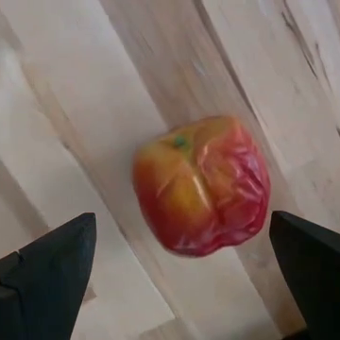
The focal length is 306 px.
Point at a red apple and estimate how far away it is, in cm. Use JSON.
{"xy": [202, 185], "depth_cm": 11.8}
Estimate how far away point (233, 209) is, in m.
0.121
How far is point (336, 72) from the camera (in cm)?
16.3
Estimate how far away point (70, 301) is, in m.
0.083
